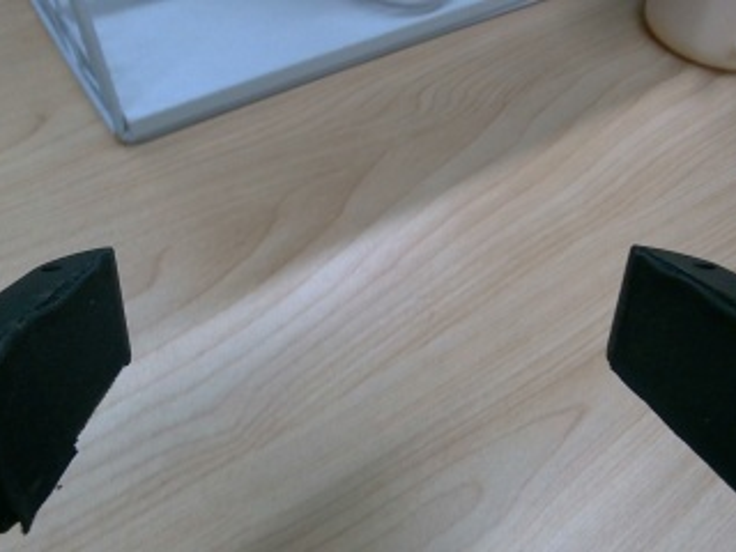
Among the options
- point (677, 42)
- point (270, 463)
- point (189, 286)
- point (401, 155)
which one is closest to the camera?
point (270, 463)

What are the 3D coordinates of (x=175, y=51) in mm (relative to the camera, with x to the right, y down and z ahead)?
(-91, -106, 228)

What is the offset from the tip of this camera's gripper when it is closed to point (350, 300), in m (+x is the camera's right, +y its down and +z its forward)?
(-0.009, 0.003, 0.075)

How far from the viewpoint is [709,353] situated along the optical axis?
0.071m

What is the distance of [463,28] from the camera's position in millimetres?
295

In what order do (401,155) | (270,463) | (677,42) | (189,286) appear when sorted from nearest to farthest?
(270,463) < (189,286) < (401,155) < (677,42)

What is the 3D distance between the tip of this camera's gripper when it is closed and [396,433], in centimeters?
7.0

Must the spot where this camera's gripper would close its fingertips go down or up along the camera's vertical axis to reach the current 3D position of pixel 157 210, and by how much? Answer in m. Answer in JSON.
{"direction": "up", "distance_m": 0.033}

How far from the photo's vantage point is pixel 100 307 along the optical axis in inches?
2.80

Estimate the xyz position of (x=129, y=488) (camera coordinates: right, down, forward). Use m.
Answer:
(-0.071, 0.064, 0.143)

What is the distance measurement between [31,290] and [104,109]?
0.183 m

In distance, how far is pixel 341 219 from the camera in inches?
8.18

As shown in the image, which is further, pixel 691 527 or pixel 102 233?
pixel 102 233

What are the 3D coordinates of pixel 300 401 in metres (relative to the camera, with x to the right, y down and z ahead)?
(-0.023, 0.042, 0.165)

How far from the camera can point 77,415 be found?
0.066 meters

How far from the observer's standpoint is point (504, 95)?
10.56 inches

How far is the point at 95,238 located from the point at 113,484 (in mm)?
92

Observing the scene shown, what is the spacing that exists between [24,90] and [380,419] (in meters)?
0.219

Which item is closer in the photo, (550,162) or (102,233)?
(102,233)

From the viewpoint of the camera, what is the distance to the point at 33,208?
18.7 cm

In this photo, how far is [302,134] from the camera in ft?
0.756

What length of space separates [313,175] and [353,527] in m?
0.140

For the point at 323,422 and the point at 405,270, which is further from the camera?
the point at 405,270

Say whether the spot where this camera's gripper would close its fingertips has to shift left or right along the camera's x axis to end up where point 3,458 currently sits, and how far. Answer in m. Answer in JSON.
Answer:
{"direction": "left", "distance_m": 0.042}

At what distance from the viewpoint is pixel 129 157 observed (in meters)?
0.208

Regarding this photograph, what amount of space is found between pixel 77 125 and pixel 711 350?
24.0cm

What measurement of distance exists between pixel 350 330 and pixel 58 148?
149 millimetres
